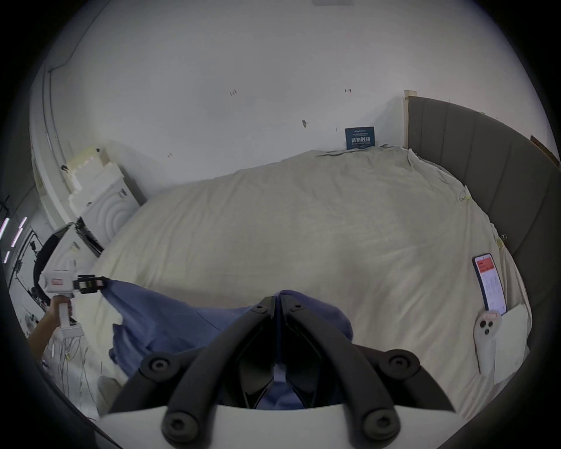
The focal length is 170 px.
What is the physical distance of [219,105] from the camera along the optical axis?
75.6 centimetres

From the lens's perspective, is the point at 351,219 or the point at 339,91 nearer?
the point at 351,219

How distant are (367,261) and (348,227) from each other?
107 mm

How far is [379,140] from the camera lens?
2.550 ft

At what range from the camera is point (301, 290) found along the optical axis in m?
0.313

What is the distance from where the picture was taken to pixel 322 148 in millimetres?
879

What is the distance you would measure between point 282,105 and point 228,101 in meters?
0.310

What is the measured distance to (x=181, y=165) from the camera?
104.1 cm

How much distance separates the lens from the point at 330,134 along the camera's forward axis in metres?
0.816

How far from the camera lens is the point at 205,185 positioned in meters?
0.932

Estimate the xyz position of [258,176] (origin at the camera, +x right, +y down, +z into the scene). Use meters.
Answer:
(-0.107, -0.235, 0.787)

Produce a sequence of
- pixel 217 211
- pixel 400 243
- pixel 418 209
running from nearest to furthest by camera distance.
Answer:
pixel 400 243
pixel 418 209
pixel 217 211

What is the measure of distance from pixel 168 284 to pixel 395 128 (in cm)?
127.7

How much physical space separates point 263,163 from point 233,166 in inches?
7.96

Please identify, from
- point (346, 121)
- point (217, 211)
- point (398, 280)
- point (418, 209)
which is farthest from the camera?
point (346, 121)

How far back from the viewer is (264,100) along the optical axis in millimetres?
731

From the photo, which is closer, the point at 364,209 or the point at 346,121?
the point at 364,209

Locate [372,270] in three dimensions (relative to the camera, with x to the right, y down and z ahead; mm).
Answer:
(184, 91, 294)

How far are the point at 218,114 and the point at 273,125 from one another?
333 mm

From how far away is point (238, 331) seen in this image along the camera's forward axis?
2.52 inches

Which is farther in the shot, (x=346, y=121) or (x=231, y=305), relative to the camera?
(x=346, y=121)

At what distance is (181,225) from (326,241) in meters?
0.588

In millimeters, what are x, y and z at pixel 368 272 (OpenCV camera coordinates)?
(176, 95, 293)
